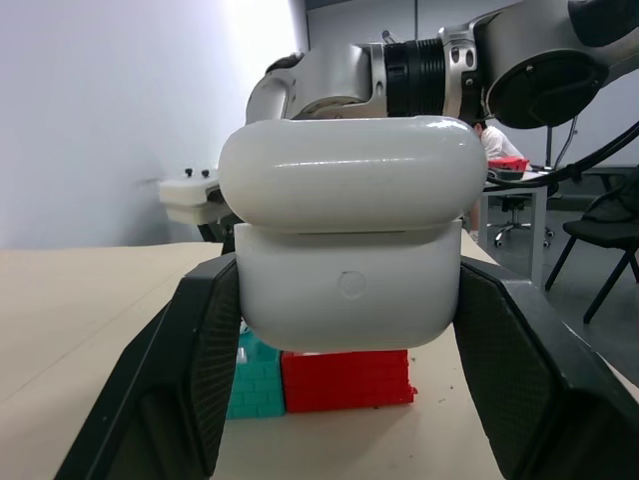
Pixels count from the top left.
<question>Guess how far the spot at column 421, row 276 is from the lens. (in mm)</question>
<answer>83 mm</answer>
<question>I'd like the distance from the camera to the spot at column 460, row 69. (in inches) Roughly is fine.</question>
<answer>10 in</answer>
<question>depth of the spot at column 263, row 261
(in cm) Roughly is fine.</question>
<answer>9 cm</answer>
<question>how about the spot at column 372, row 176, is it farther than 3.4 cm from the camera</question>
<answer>Yep</answer>
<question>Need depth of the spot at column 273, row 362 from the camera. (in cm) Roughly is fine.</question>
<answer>23 cm</answer>
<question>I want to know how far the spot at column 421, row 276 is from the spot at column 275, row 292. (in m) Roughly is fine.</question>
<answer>0.03 m</answer>
